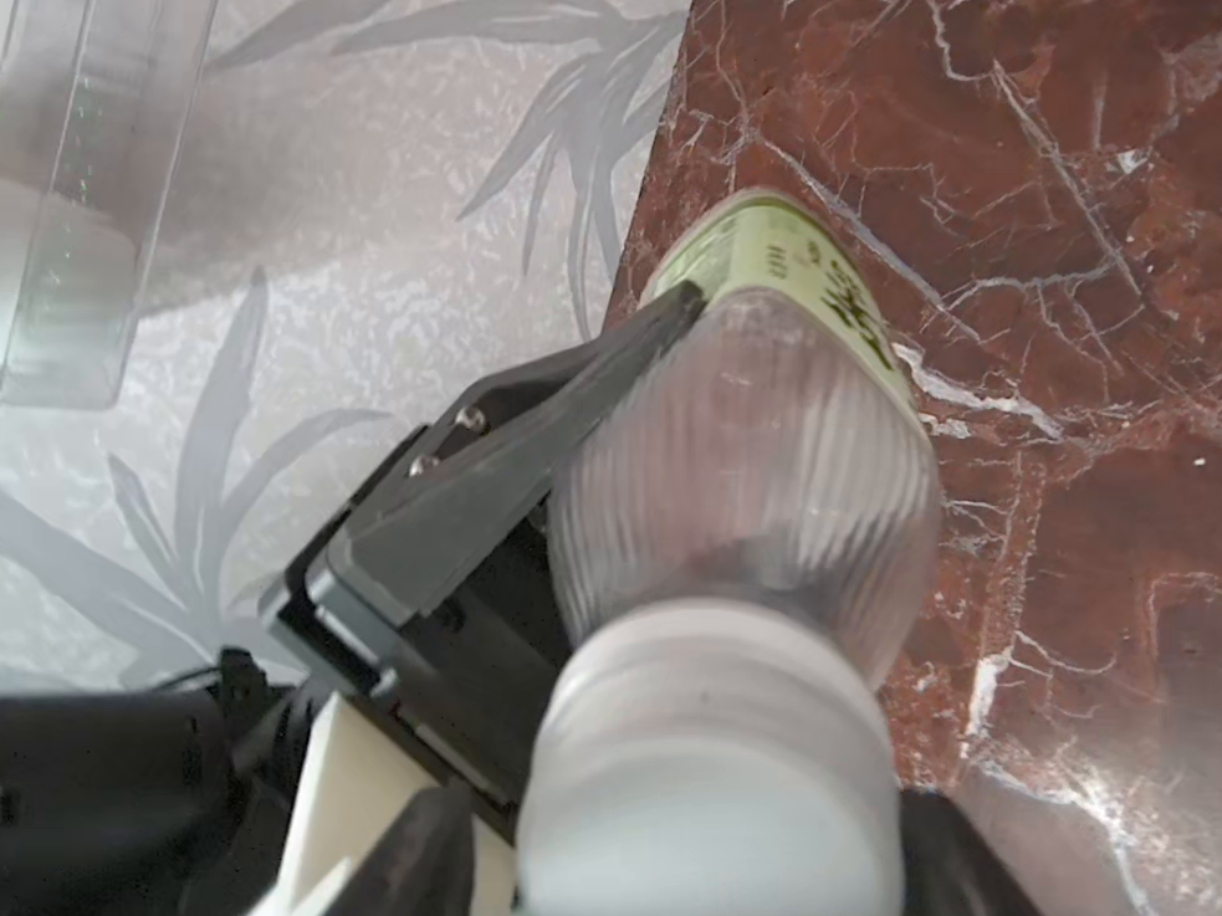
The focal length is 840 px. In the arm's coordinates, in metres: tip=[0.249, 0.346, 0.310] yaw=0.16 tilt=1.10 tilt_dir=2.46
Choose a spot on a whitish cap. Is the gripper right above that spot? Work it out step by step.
Whitish cap: at (706, 874)
Going straight down, the gripper lands at: (677, 823)
Gap right in the image ≈ 0.015 m
Gap up in the image ≈ 0.000 m
Image right, in the arm's axes = (cos(yaw), sin(yaw)) = (cos(0.16), sin(0.16)) = (0.987, 0.159)
Image up, in the arm's axes = (-sin(yaw), cos(yaw)) = (-0.159, 0.987)
Move = gap right * image right + gap up * image up = 0.015 * (0.987, 0.159) + 0.000 * (-0.159, 0.987) = (0.015, 0.002) m
Target = tip + move = (0.249, 0.346) + (0.015, 0.002) = (0.264, 0.348) m
Length of the move = sqrt(0.015^2 + 0.002^2) = 0.015 m
Lined up (within 0.02 m)? 0.015 < 0.02, so yes
